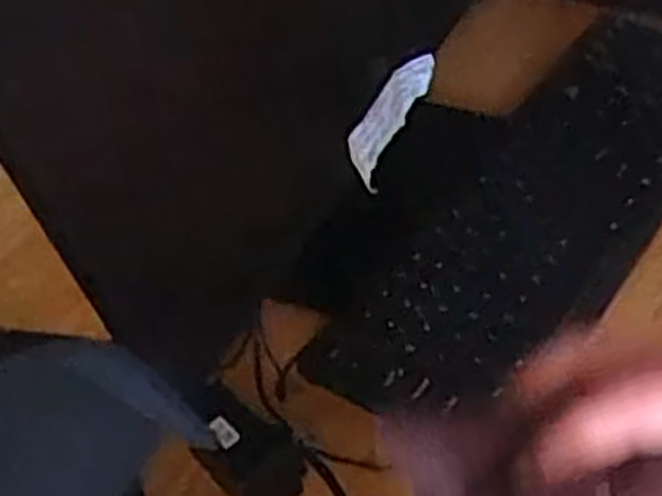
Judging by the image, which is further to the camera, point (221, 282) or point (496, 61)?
point (496, 61)

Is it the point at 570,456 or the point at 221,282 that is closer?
the point at 570,456

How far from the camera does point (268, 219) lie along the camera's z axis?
685mm

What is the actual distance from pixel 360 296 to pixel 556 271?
0.410ft

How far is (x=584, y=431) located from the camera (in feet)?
0.934

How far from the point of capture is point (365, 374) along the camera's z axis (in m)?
0.599

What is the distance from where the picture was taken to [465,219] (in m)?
0.676

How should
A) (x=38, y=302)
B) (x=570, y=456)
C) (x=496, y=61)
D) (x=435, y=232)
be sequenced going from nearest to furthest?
1. (x=570, y=456)
2. (x=38, y=302)
3. (x=435, y=232)
4. (x=496, y=61)

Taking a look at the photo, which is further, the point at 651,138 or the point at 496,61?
the point at 496,61

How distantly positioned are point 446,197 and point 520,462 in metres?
0.419

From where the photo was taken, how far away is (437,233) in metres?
0.671

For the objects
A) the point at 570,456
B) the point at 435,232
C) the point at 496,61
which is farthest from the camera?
the point at 496,61

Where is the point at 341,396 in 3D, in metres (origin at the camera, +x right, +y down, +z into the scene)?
(0.007, 0.086, 0.595)

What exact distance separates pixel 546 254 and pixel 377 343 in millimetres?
127

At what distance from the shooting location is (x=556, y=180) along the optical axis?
68.9cm

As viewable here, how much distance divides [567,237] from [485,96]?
21.0 cm

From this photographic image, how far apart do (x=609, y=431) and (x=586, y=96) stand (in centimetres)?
49.7

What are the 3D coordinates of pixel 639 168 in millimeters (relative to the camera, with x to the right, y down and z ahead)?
(214, -55, 696)

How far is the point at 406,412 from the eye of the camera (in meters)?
0.584

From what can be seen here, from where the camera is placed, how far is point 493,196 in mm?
687

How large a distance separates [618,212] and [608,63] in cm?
16.3

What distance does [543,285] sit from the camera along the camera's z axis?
0.634 metres

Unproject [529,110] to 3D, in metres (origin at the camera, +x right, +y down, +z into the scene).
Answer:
(0.146, -0.101, 0.733)
